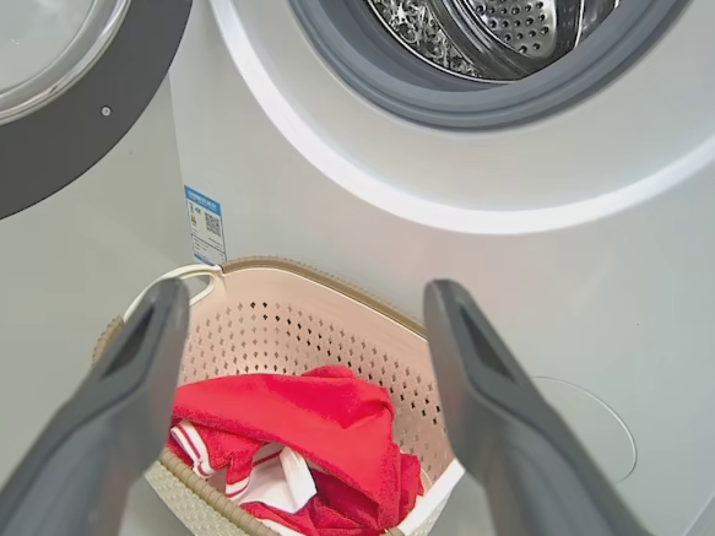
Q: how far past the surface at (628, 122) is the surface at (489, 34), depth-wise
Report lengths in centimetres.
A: ~36.5 centimetres
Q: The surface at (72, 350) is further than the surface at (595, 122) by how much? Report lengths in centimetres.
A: ~24.3 centimetres
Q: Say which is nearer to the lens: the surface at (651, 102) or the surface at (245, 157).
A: The surface at (651, 102)
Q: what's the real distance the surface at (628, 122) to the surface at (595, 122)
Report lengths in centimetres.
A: ~1.9 centimetres
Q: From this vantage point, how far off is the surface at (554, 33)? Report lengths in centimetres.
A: ~70.2 centimetres
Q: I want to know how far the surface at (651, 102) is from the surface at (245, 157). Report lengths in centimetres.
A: ~34.3 centimetres
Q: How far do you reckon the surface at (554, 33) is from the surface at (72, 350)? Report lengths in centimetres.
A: ~64.2 centimetres
